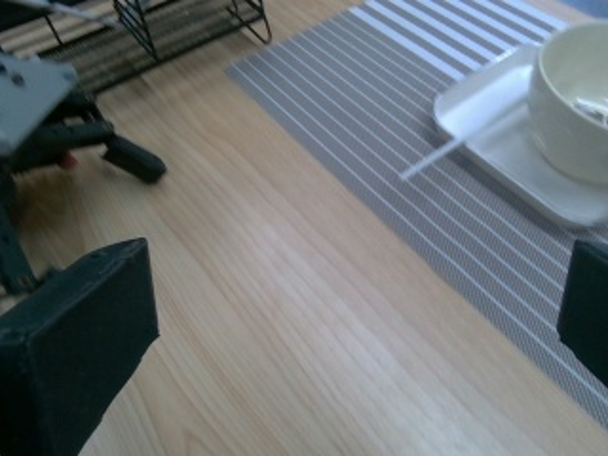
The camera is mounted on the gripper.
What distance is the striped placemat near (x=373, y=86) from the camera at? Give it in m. 0.353 m
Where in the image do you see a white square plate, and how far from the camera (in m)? (x=498, y=128), 0.316 m
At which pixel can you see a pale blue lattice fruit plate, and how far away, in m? can't see any pale blue lattice fruit plate
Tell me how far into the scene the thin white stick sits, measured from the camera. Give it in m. 0.276 m
